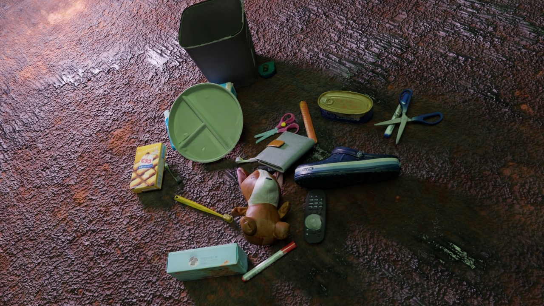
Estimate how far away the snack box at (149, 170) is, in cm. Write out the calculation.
Edges: (152, 144), (144, 191)
Physical span across the line of sight ≈ 13.9 cm
Span in the image = √((152 - 144)² + (191 - 144)²) = 48 px
Focal length ≈ 390 px
Depth = focal length × physical span / span in the image = 390 × 13.9 / 48 = 112.9 cm
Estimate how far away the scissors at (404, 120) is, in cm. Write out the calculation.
Edges: (409, 89), (379, 125)
Physical span across the line of sight ≈ 12.2 cm
Span in the image = √((409 - 379)² + (125 - 89)²) = 47 px
Depth = focal length × physical span / span in the image = 390 × 12.2 / 47 = 101.2 cm
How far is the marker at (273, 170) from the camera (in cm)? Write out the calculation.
Edges: (256, 168), (294, 171)
Physical span across the line of sight ≈ 9.9 cm
Span in the image = √((294 - 256)² + (171 - 168)²) = 38 px
Depth = focal length × physical span / span in the image = 390 × 9.9 / 38 = 101.6 cm
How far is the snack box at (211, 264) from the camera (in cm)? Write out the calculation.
Edges: (166, 267), (247, 257)
Physical span across the line of sight ≈ 18.8 cm
Span in the image = √((247 - 166)² + (267 - 257)²) = 82 px
Depth = focal length × physical span / span in the image = 390 × 18.8 / 82 = 89.4 cm
